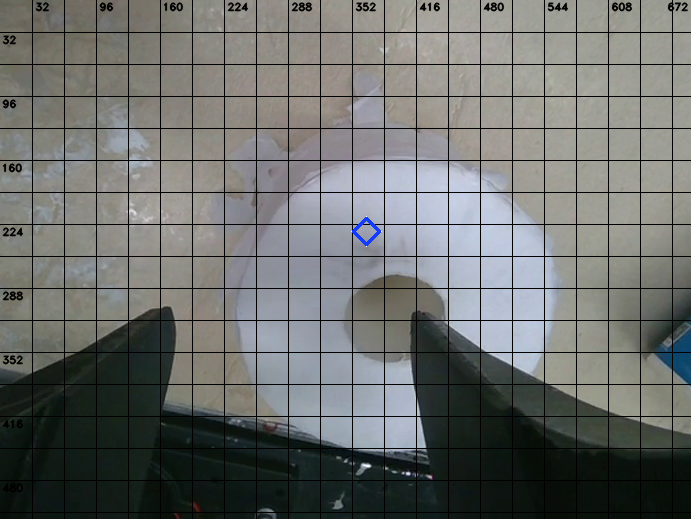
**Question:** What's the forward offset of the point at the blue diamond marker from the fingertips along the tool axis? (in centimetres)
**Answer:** 3.2

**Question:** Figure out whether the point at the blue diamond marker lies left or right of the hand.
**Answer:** right

